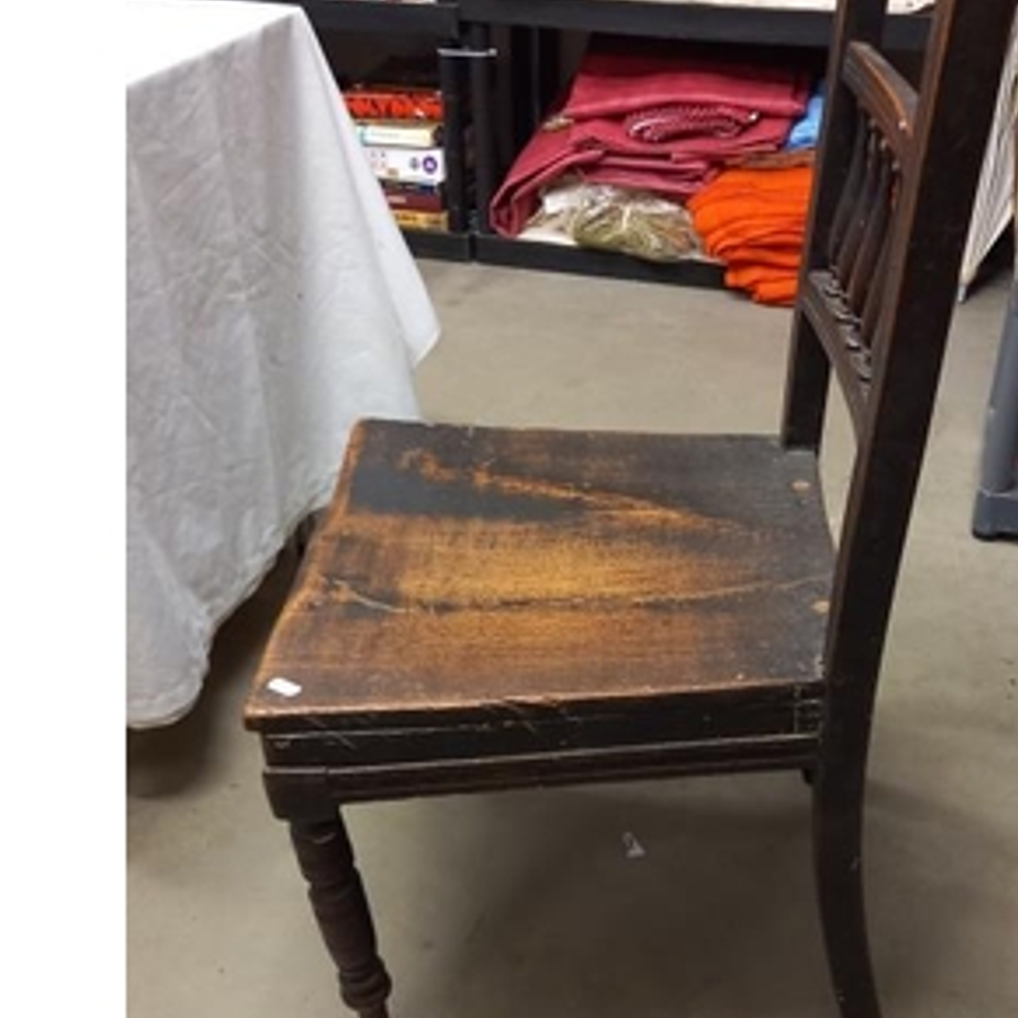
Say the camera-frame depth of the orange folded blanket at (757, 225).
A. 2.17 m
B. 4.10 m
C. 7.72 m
A.
